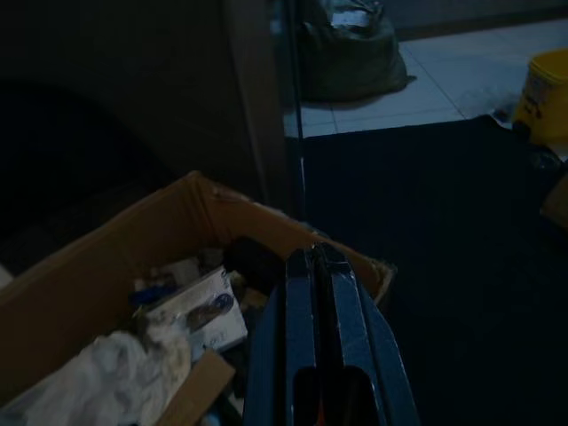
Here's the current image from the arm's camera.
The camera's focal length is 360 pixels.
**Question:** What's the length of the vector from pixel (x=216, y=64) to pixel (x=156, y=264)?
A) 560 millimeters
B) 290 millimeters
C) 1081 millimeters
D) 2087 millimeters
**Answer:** B) 290 millimeters

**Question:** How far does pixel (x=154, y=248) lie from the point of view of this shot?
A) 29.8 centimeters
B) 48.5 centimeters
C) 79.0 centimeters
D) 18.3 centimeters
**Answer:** B) 48.5 centimeters

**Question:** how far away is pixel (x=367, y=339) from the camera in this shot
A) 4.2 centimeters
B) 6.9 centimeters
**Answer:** B) 6.9 centimeters

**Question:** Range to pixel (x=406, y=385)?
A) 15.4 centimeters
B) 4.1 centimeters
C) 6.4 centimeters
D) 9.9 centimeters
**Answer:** C) 6.4 centimeters

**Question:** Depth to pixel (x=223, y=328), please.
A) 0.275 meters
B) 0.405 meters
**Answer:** B) 0.405 meters

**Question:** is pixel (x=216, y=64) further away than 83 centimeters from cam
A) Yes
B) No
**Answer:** B) No

